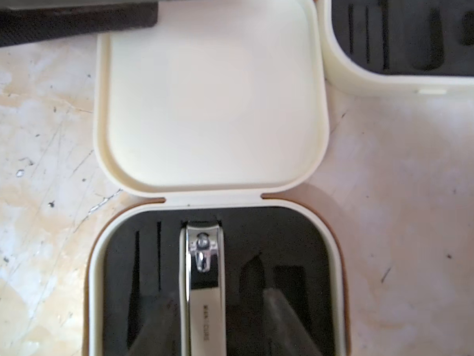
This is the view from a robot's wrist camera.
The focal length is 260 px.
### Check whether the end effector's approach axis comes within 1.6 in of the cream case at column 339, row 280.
No.

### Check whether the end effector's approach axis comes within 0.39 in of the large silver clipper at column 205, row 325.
No.

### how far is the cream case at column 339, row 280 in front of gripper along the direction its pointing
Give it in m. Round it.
0.02 m.

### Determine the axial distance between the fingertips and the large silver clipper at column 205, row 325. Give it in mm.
10 mm.

